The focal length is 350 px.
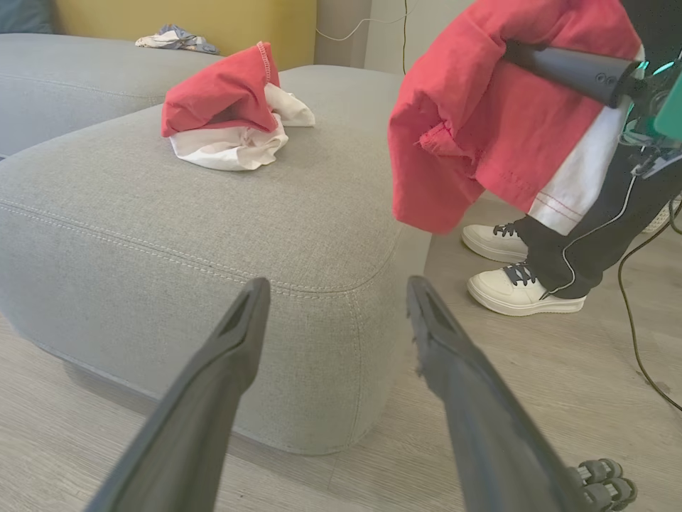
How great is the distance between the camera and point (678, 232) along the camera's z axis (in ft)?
3.925

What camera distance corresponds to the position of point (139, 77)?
0.793 metres

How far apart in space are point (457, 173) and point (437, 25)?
1431 mm

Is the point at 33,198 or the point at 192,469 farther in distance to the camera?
the point at 33,198

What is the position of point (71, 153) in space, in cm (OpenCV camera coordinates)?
(-32.5, -12.3, 41.3)

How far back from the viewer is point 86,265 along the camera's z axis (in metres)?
0.343

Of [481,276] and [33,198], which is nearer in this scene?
[33,198]

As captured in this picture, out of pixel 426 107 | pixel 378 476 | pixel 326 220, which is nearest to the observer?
pixel 426 107

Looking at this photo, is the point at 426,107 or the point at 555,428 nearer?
the point at 426,107

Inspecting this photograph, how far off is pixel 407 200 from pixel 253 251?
0.145 meters

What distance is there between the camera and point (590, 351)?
0.728 m

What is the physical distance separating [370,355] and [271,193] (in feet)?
0.639

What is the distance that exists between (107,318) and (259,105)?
27.7 centimetres

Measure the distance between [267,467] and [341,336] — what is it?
0.305 metres

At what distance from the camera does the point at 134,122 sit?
0.491m

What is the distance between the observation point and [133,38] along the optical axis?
1232 millimetres

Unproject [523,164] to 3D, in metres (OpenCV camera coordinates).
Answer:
(0.115, -0.058, 0.215)

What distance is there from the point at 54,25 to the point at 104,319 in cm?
150.6

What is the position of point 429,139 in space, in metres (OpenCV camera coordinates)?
(0.058, -0.078, 0.228)

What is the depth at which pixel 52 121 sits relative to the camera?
2.714ft

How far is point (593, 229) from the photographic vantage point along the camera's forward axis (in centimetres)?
63.2

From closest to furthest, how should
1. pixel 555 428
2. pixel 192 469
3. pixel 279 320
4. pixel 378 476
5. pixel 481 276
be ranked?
pixel 192 469 < pixel 279 320 < pixel 378 476 < pixel 555 428 < pixel 481 276

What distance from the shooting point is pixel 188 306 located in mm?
321
